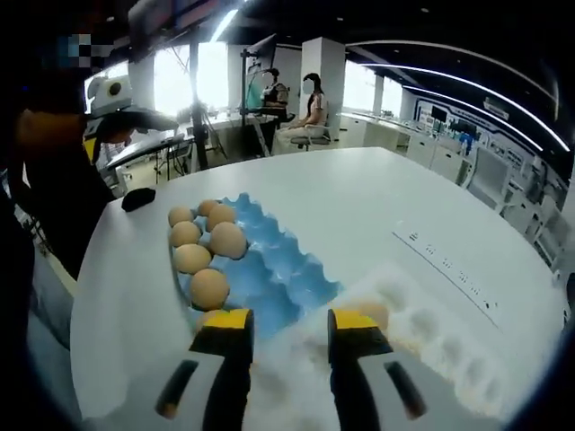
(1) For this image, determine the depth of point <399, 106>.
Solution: 494cm
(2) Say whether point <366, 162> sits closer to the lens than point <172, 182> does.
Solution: No
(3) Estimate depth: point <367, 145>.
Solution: 272cm
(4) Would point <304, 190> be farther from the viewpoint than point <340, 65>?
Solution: No
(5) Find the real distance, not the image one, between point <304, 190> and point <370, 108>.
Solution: 603cm
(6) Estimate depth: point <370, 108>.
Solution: 471cm
